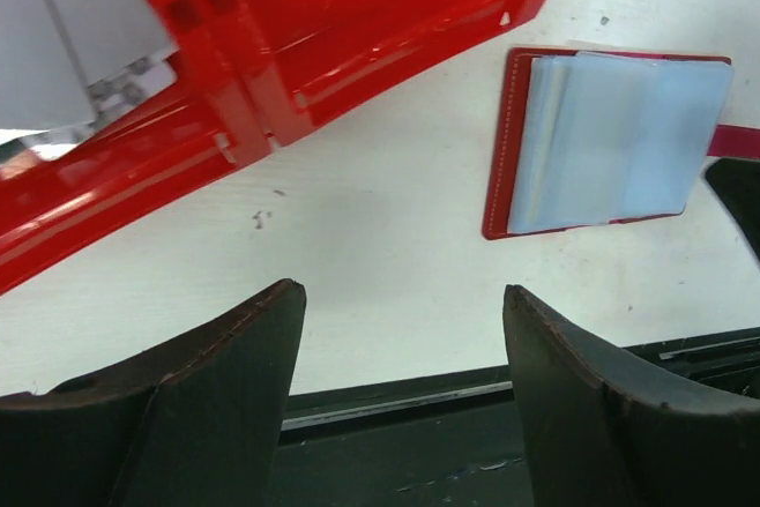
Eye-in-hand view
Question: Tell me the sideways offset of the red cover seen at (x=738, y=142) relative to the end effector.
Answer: 215 millimetres right.

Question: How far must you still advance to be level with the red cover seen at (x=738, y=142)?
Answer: ~176 millimetres.

